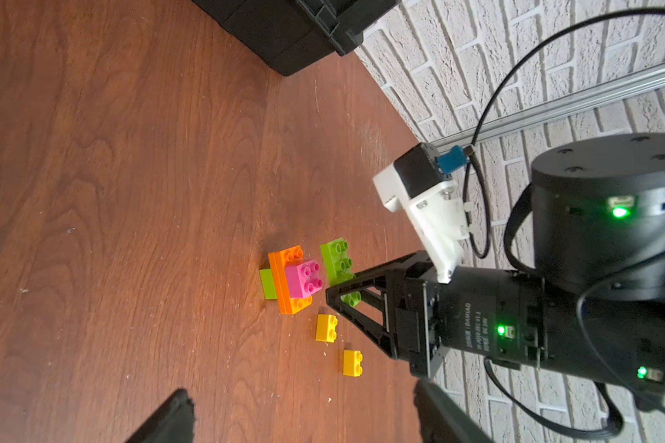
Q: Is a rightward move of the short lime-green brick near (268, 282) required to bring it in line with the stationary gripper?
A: Yes.
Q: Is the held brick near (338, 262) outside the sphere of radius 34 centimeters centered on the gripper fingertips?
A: No.
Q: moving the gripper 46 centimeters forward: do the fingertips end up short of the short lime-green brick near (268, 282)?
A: No.
